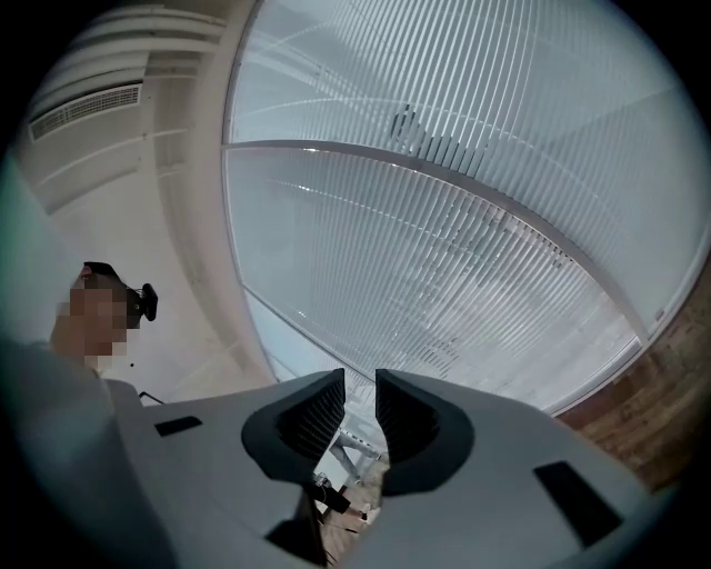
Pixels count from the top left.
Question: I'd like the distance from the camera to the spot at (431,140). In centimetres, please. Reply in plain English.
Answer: The distance between the lens and the spot at (431,140) is 31.8 centimetres.

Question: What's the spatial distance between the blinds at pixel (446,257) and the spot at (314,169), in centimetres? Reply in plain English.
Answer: Measured point to point, the blinds at pixel (446,257) and the spot at (314,169) are 51.6 centimetres apart.

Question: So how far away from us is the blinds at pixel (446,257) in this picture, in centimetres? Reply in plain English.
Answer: The photo places the blinds at pixel (446,257) at a depth of 44.3 centimetres.

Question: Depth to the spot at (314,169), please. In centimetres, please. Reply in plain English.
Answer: The camera sees the spot at (314,169) at a depth of 50.8 centimetres.

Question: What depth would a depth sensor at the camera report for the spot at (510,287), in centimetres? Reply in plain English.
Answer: The camera sees the spot at (510,287) at a depth of 37.6 centimetres.

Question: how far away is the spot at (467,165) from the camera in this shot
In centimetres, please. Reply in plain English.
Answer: Seen from the camera, the spot at (467,165) lies at a depth of 30.8 centimetres.

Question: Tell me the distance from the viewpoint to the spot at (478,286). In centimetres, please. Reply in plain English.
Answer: From the lens, the spot at (478,286) is about 42.8 centimetres away.

